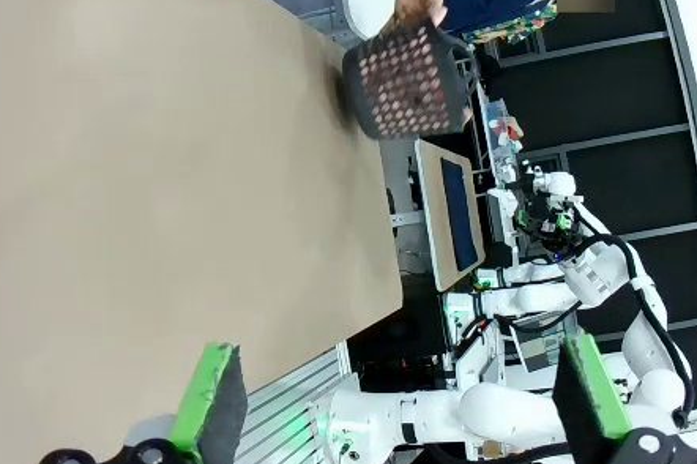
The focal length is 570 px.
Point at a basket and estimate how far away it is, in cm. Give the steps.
Location: (406, 86)
Edge pixels: (398, 24), (406, 137)
Size in the image = √((406 − 398)² + (137 − 24)²) = 113 px
Actual size ≈ 21.5 cm
Depth = focal length × actual size / size in the image = 570 × 21.5 / 113 = 108.5 cm
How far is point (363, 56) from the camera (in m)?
1.089
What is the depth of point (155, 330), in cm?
53.5
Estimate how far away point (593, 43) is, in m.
4.759
